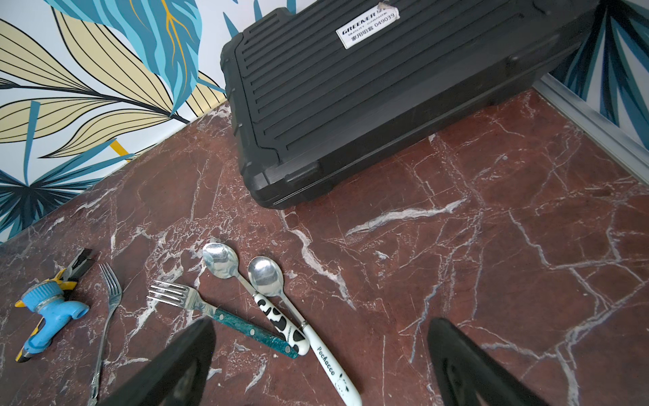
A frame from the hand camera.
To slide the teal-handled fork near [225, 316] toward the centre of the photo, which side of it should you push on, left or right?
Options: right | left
left
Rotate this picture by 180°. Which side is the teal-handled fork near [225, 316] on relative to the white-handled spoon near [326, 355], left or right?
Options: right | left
right
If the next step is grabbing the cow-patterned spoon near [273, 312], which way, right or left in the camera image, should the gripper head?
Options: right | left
left
